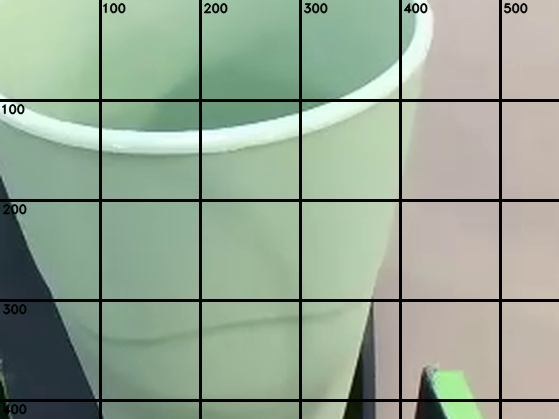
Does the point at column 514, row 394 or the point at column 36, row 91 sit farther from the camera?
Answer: point at column 514, row 394
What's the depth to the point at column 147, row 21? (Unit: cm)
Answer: 16.8
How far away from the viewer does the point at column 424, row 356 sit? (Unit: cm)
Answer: 27.0
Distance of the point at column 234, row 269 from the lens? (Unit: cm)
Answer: 11.6
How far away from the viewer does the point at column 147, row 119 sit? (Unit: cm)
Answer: 18.5
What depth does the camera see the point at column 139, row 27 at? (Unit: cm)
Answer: 16.8
